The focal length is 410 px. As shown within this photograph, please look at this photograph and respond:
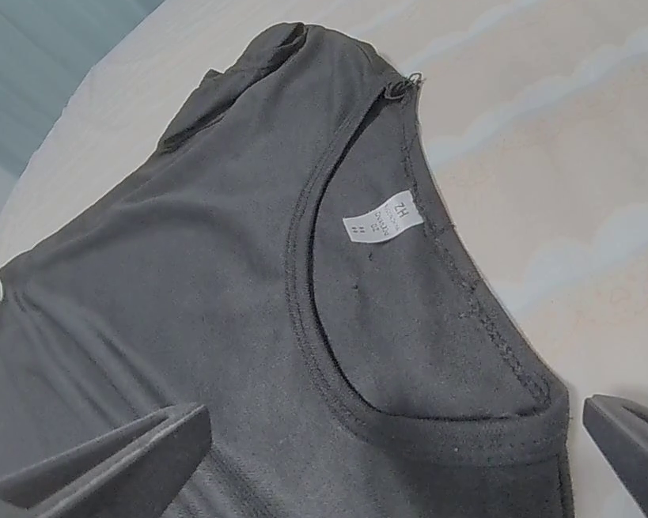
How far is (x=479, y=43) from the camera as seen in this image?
19.5 centimetres

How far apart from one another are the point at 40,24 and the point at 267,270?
2.044 metres

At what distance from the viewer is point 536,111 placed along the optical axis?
0.507ft

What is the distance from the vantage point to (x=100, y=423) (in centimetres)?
23.8

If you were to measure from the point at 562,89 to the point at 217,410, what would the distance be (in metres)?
0.214

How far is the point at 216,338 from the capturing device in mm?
211

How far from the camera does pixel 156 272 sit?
0.902ft

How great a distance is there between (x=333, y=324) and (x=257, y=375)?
44 mm

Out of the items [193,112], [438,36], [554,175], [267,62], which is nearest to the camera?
[554,175]

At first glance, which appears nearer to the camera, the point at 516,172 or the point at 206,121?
the point at 516,172

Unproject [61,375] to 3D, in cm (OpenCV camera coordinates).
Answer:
(-20.5, 9.3, 29.5)

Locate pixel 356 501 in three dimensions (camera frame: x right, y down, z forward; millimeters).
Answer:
(9, 83, 130)

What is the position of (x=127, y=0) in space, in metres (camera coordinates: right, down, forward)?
(-0.837, -1.012, 1.409)

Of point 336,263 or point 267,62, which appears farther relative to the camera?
point 267,62

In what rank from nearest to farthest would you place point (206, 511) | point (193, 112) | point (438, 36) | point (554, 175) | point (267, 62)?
1. point (554, 175)
2. point (206, 511)
3. point (438, 36)
4. point (267, 62)
5. point (193, 112)

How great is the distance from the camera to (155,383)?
224 millimetres

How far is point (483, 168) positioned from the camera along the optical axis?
0.524 feet

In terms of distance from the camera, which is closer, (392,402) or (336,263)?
(392,402)

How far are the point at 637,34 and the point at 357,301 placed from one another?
17.8cm

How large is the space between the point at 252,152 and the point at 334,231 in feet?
0.364

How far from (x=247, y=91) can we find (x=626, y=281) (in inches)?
11.41

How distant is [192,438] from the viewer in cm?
9.3

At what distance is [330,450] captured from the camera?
0.146 m
